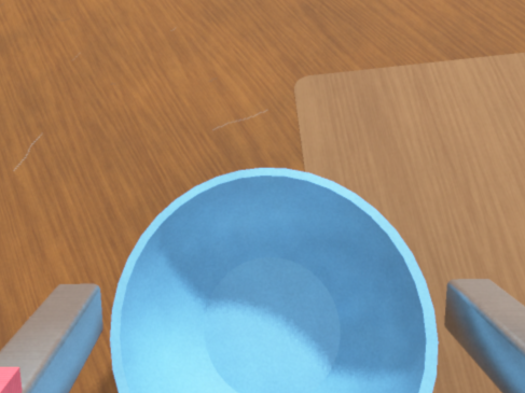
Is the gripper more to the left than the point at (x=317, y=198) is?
Yes.
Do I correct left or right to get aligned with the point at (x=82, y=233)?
Left.
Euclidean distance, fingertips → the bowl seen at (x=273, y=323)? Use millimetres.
33 millimetres.
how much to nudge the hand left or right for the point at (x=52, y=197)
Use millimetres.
Left: 97 millimetres.
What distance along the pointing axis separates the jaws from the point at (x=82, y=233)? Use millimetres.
60 millimetres.
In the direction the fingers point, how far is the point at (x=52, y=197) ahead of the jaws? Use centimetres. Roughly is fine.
7 centimetres.
